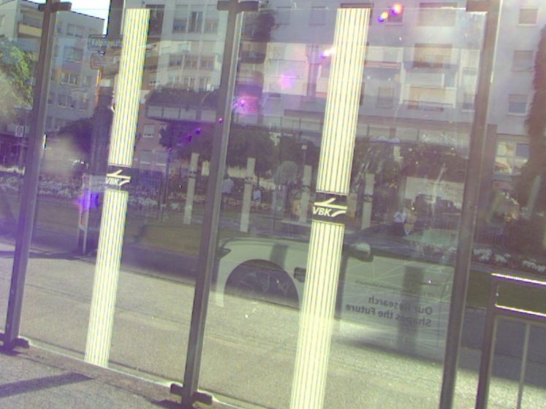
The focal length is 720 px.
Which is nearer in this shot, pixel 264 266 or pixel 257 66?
pixel 264 266

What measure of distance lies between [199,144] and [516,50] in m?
24.9

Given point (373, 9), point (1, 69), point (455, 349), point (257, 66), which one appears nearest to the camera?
point (373, 9)

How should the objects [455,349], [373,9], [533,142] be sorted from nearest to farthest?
[373,9] → [455,349] → [533,142]

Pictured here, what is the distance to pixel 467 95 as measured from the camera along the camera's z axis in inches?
2022

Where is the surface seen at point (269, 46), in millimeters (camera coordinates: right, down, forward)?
(-400, -11641, 55603)

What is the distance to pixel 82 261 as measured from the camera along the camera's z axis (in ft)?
35.5

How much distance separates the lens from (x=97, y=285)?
27.7 ft

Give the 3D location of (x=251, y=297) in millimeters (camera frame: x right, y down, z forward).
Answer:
(-322, 1215, 9974)

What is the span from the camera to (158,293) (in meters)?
8.64

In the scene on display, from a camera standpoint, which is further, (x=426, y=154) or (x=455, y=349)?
(x=426, y=154)

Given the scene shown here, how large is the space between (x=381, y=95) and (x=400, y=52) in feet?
10.2

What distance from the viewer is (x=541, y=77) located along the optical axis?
161 feet

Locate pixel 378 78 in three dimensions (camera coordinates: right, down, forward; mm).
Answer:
(7281, -8697, 53246)

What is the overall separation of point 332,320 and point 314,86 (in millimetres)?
46664

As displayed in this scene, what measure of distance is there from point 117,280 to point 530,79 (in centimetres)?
4546

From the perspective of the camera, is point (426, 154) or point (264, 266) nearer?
point (264, 266)

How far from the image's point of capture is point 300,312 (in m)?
9.57

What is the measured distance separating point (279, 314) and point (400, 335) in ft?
4.75

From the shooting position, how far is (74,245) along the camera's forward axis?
1228 cm

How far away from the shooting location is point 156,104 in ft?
109

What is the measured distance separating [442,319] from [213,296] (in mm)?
3169

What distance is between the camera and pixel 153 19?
164 inches
